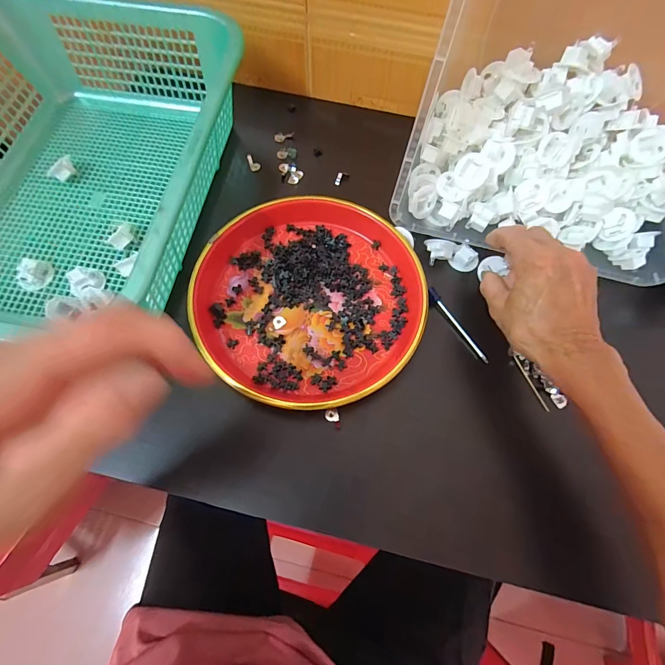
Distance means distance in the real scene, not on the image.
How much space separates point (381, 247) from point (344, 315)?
0.297ft

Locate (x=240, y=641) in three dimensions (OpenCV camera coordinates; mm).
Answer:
(-94, 315, 357)

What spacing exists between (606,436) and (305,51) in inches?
19.56

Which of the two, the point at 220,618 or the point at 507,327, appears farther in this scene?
the point at 220,618

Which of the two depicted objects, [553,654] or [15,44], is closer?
[15,44]

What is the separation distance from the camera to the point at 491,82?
357 millimetres

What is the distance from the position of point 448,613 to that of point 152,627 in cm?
33.8

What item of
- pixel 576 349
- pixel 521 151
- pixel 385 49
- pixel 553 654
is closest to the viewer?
pixel 576 349

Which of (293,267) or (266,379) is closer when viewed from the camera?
(266,379)

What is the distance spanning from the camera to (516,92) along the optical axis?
1.130 ft

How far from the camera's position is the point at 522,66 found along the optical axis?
0.338 meters

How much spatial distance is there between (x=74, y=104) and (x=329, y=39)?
33.1 centimetres

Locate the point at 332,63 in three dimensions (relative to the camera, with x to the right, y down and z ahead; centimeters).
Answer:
(0.0, -33.0, 43.0)

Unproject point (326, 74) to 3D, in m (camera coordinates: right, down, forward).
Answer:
(-0.007, -0.326, 0.442)

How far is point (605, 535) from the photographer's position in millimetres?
305

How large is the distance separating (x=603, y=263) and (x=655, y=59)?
20.3 cm

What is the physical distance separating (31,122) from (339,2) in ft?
1.264

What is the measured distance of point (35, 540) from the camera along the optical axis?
0.640m

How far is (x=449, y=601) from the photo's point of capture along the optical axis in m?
0.428

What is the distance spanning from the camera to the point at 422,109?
0.910 feet

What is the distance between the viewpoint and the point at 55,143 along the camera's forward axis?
43.1cm

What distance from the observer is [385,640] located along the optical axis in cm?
39.3

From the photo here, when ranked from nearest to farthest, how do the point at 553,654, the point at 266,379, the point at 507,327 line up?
the point at 507,327
the point at 266,379
the point at 553,654
